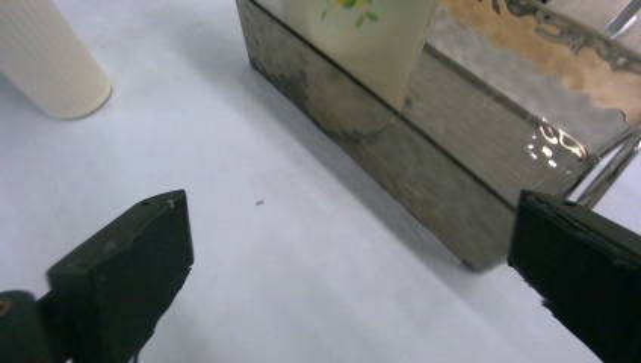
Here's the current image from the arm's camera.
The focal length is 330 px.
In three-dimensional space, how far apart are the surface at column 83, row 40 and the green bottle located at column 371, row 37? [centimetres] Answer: Approximately 29.4 centimetres.
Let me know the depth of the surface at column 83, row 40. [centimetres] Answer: It's about 31.2 centimetres away.
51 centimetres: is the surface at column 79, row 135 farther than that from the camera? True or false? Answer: False.
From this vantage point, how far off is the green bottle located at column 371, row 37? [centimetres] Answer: About 17.5 centimetres.
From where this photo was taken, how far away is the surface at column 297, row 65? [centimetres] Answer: Depth: 22.8 centimetres.
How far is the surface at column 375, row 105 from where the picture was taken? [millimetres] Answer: Maybe 185 millimetres.
